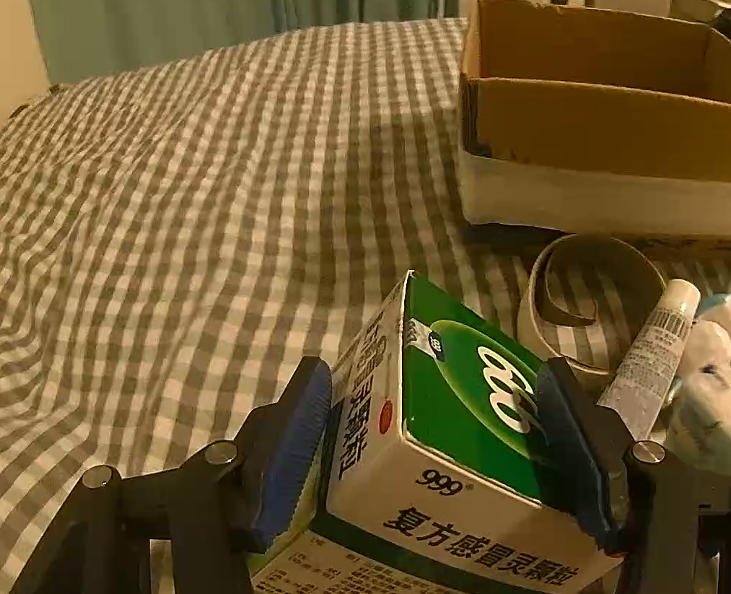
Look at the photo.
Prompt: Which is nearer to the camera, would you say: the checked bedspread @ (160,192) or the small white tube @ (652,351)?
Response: small white tube

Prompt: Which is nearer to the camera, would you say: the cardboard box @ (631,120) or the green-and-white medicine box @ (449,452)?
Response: green-and-white medicine box

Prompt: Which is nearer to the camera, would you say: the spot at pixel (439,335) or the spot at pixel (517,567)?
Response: spot at pixel (517,567)

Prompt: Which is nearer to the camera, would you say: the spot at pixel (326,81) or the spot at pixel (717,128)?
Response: spot at pixel (717,128)

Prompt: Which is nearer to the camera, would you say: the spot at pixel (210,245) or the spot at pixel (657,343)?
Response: spot at pixel (657,343)

